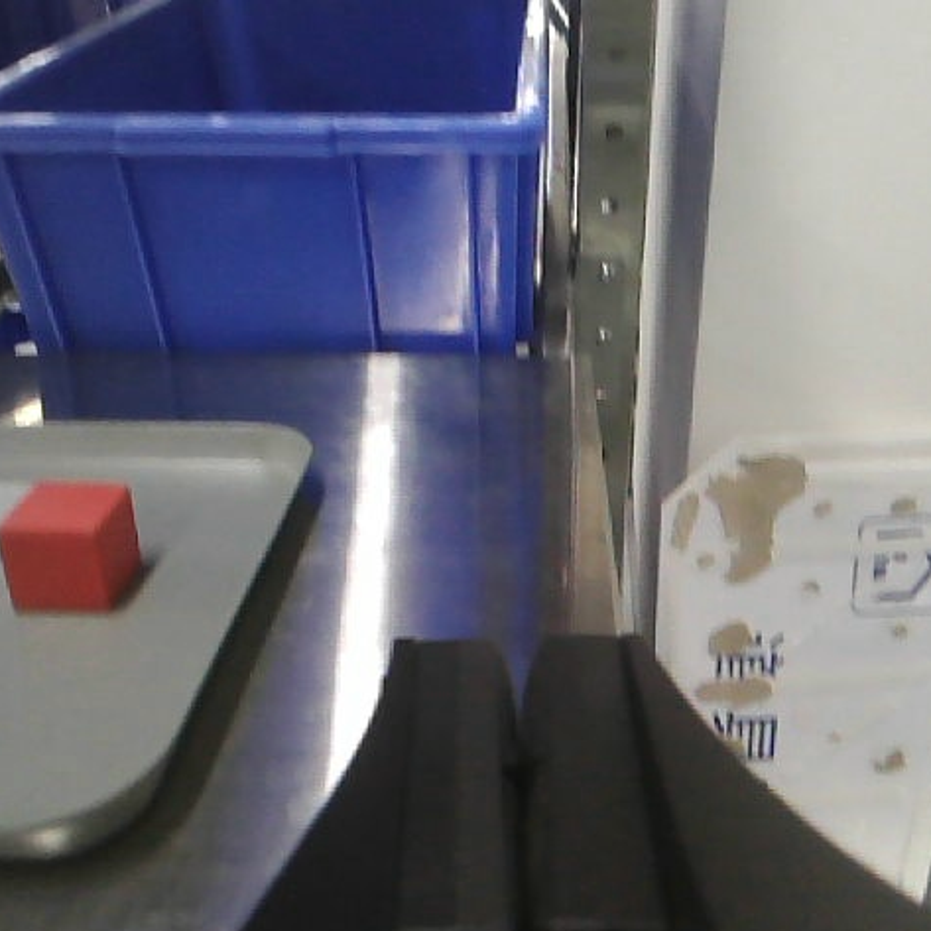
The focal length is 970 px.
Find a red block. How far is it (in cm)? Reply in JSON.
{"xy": [69, 540], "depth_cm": 34.7}
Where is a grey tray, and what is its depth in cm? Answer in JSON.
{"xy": [34, 727], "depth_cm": 30.6}
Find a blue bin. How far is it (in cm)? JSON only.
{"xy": [213, 176], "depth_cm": 55.0}
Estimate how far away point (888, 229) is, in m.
0.79
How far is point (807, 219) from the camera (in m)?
0.79
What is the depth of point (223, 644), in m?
0.33
